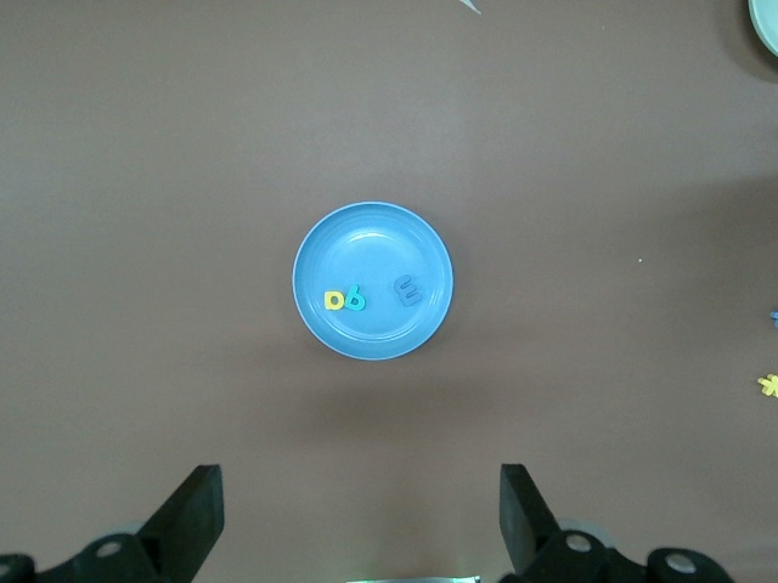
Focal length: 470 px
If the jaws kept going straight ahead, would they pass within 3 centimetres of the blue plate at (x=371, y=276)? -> No
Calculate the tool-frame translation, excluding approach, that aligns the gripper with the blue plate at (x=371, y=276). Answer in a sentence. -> Move the gripper 0.7 inches to the left and 2.0 inches up.
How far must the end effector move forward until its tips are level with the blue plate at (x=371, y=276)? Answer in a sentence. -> Moving straight along its axis, the tool tip reaches the level of the blue plate at (x=371, y=276) after 17.4 inches.
